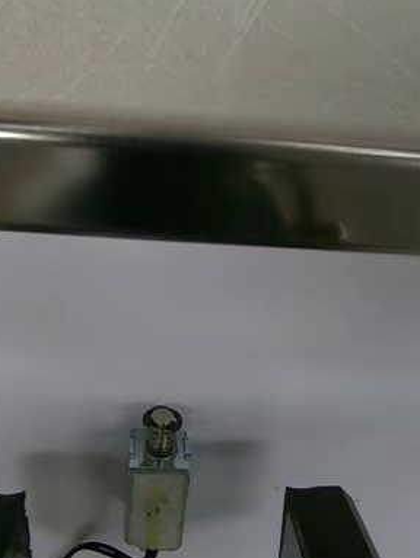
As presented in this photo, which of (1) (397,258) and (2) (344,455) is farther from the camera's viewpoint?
(2) (344,455)

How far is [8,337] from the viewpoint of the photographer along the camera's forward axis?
0.10 metres

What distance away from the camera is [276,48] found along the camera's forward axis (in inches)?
3.27

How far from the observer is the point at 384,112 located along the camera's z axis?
8.9 cm

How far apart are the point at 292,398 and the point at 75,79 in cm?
6.8

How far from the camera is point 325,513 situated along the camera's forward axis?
100 millimetres

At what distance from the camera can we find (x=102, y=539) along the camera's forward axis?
121 millimetres

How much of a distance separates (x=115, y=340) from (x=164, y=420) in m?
0.02

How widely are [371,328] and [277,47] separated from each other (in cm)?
5.0

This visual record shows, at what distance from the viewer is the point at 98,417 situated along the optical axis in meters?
0.11

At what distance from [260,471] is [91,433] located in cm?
3.4

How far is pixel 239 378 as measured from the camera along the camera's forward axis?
10.5cm

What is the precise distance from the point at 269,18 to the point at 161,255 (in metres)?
0.04

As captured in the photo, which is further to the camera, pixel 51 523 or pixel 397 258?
pixel 51 523

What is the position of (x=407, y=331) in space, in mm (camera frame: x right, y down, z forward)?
(34, 9, 104)

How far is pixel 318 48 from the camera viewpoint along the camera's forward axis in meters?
0.08

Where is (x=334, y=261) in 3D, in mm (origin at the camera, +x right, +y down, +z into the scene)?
(20, -3, 96)

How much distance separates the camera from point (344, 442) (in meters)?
0.12

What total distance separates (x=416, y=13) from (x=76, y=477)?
0.10m

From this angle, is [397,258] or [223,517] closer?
[397,258]

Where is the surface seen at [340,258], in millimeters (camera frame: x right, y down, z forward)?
(21, -3, 96)
